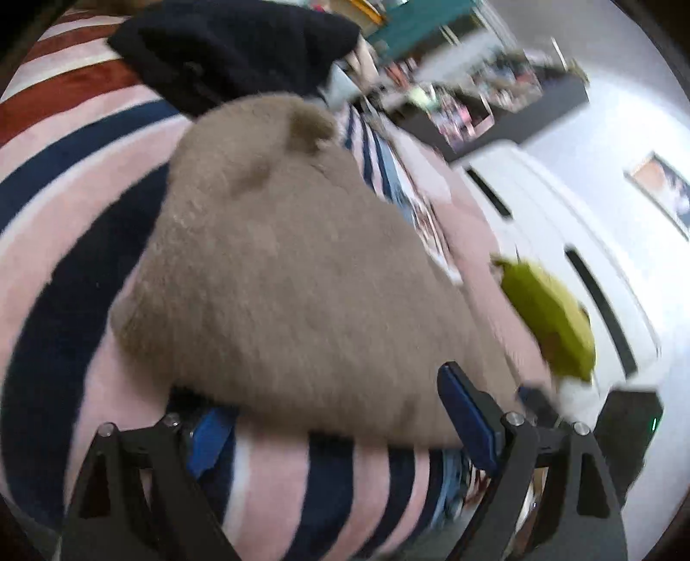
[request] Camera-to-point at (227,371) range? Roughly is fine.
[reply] Depth: 3 in.
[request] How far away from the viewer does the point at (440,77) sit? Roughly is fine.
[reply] Roughly 81 in.
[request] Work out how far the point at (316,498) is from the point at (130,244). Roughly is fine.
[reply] I'd say 6 in.
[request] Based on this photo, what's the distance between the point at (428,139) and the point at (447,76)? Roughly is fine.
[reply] About 71 in, straight-line.
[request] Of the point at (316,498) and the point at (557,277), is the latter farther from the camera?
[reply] yes
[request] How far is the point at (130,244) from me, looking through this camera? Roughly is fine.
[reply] That's 4 in.
